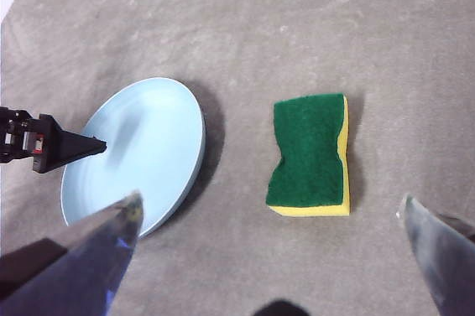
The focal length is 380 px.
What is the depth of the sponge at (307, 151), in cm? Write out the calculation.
Actual size ≈ 10.2 cm
Opposite edges: (307, 95), (307, 215)
Size in the image = 215 − 95 = 120 px
Distance from the camera = focal length × actual size ÷ size in the image = 380 × 10.2 ÷ 120 = 32.3 cm
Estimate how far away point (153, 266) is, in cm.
37.5
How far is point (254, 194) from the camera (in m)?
0.357
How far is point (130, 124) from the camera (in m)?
0.464
